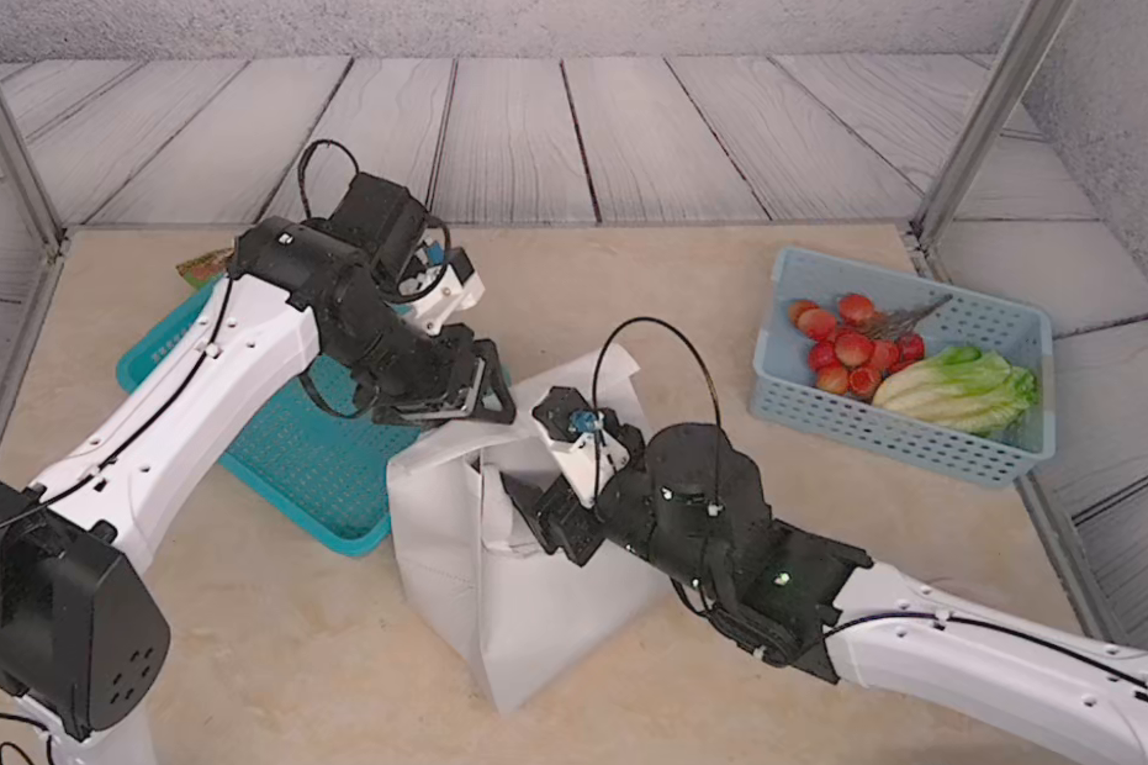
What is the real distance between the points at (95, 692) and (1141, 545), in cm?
96.5
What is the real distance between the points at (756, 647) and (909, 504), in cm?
48.5
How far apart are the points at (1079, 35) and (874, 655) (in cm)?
78.7
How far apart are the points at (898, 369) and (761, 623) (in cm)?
55.6
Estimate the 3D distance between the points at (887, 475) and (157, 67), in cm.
93.5
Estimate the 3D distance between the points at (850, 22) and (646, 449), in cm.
67.6
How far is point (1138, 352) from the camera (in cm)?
91.2
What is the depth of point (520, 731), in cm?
83.1
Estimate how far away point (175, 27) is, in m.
1.051
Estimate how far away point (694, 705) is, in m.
0.848
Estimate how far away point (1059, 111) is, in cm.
102.2
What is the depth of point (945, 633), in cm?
52.5
